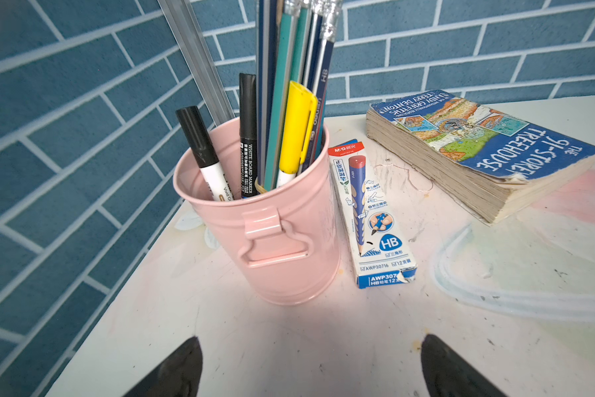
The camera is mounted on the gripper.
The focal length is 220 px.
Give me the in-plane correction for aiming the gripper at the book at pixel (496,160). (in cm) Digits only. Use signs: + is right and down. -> (17.5, -3.4)
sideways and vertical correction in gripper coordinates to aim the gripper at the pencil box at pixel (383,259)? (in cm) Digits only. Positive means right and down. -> (6.0, 2.9)
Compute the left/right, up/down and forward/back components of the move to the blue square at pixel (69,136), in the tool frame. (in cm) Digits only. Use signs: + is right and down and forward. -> (-25.7, -4.9, 18.5)
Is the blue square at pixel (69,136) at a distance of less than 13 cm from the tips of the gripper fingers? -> No
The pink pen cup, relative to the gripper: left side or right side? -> left
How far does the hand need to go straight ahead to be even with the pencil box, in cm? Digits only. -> 8.7
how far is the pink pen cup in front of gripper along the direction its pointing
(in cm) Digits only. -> 3.6
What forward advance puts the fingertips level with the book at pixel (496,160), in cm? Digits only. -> 14.6
